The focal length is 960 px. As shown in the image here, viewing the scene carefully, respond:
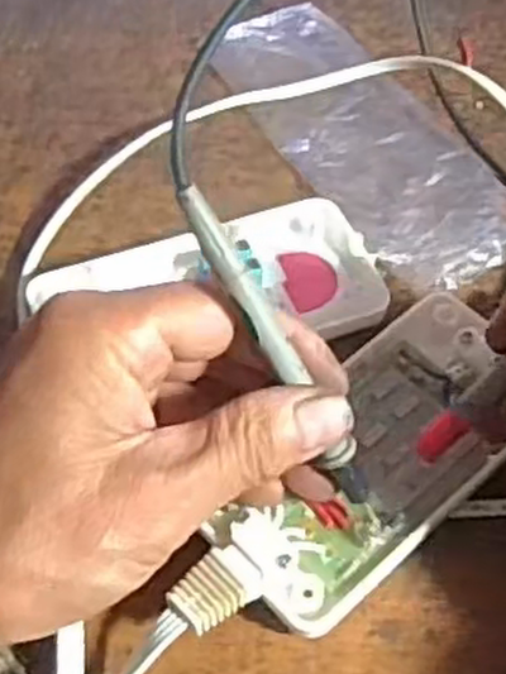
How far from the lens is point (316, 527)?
0.305 meters

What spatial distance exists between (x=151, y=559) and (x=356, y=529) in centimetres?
8.3

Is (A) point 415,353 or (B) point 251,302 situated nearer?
(B) point 251,302

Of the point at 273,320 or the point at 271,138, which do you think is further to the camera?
the point at 271,138

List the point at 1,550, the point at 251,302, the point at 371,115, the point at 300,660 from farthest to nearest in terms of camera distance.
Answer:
the point at 371,115
the point at 300,660
the point at 251,302
the point at 1,550

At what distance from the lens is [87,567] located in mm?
235

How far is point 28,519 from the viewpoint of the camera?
23.2cm

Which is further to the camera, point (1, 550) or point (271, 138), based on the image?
point (271, 138)

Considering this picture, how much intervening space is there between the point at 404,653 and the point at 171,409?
103mm

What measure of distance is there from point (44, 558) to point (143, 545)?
0.082 feet

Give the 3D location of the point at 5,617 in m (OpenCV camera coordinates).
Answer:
(-0.060, 0.068, 0.230)

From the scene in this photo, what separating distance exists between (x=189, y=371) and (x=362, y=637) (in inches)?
3.87

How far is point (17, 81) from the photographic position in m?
0.450

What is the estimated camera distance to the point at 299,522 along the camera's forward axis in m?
0.305

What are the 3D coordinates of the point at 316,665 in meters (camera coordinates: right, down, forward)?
(0.019, 0.100, 0.294)

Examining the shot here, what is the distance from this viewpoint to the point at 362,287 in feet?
1.194

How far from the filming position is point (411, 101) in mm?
423

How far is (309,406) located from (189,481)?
4.1cm

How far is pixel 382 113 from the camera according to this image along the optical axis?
420mm

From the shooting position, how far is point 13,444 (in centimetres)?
23.8

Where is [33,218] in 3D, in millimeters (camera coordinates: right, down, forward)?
(-93, -51, 402)

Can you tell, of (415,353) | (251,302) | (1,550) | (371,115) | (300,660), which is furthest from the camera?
(371,115)

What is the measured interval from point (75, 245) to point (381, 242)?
0.407 ft
